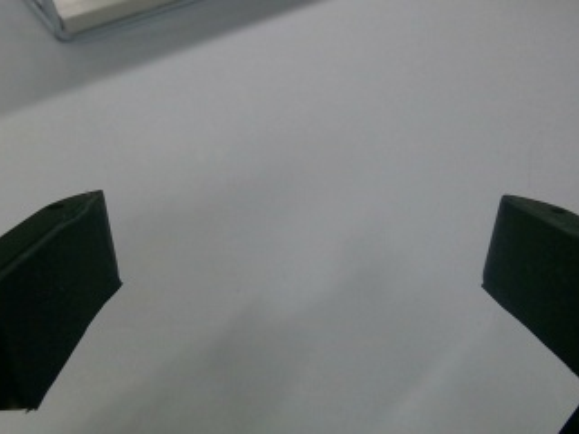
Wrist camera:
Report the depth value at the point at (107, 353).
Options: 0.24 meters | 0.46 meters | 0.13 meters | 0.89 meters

0.13 meters

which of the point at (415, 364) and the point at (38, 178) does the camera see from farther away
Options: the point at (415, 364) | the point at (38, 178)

the point at (38, 178)

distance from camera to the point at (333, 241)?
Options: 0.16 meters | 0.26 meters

0.16 meters

